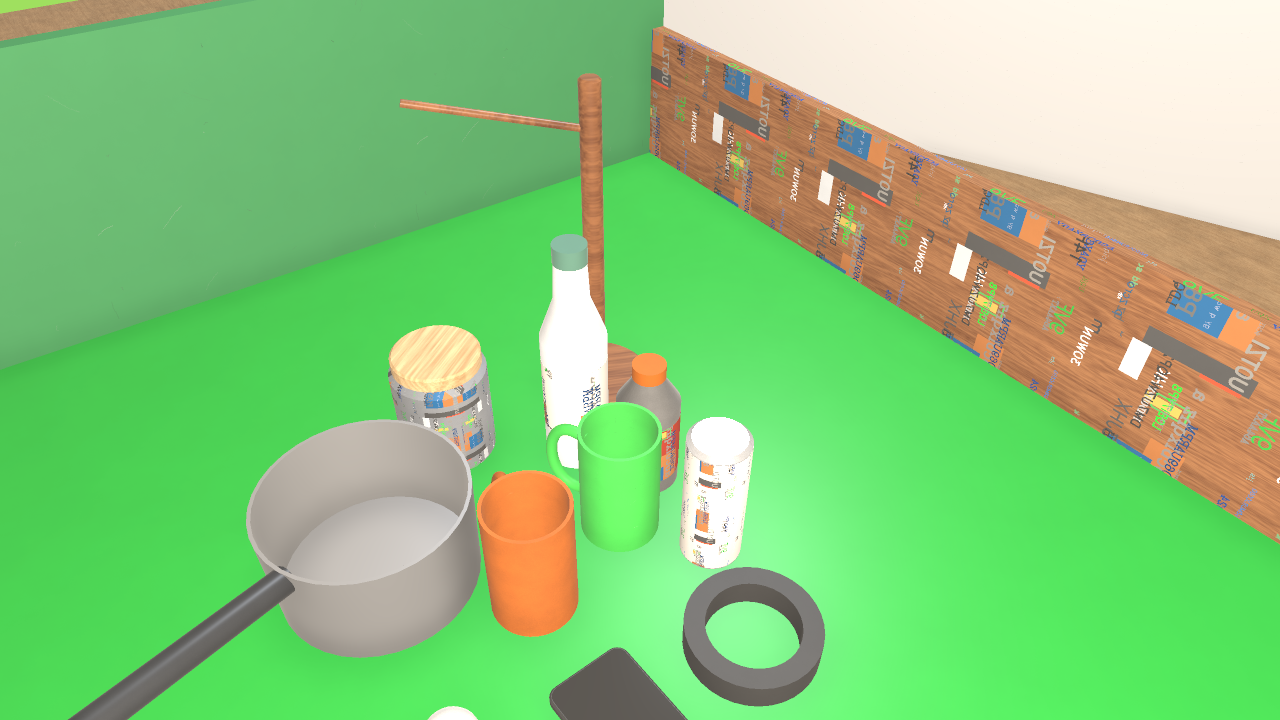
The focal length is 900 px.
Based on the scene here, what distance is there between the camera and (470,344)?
807mm

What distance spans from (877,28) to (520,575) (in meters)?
2.708

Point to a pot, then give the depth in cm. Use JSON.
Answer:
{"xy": [341, 533], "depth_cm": 78.5}

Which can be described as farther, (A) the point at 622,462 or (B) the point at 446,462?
(B) the point at 446,462

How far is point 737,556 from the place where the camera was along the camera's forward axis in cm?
77.1

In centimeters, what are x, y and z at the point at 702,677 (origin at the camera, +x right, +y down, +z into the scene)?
(4.7, 23.9, 67.8)

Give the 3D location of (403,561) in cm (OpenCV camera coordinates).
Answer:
(-20.0, 17.1, 76.3)

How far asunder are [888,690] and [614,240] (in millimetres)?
668

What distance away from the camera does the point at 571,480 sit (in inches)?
31.48

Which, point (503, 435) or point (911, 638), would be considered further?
point (503, 435)

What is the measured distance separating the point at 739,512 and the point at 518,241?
56.6 centimetres

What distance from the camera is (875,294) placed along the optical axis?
1079 millimetres

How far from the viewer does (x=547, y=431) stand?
84.7cm

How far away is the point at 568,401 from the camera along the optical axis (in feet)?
2.624

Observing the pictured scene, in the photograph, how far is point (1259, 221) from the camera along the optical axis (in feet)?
8.664

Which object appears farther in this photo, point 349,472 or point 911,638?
point 349,472

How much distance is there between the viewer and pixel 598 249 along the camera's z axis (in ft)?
2.736

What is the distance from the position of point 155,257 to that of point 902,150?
823mm
